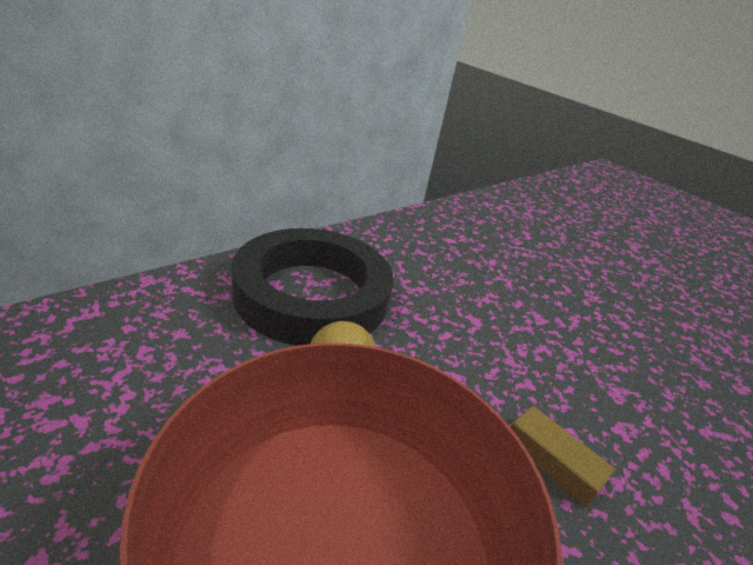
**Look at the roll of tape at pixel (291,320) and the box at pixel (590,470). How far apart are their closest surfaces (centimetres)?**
10.8

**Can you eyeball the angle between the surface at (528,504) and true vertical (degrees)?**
3

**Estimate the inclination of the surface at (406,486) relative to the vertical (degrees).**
90

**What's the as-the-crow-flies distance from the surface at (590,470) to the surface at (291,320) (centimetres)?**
18.3

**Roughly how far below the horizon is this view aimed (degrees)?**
34

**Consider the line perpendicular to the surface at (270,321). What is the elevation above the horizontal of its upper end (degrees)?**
0

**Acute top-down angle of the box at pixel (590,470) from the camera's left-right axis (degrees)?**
47

